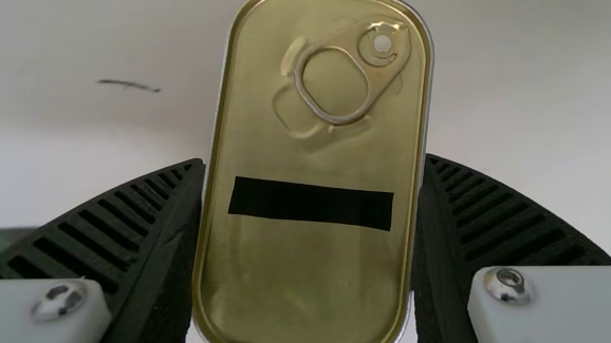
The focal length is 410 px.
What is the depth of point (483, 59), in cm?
19.1
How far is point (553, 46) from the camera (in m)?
0.20
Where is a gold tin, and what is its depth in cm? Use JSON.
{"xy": [318, 290], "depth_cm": 10.9}
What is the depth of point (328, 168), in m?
0.11
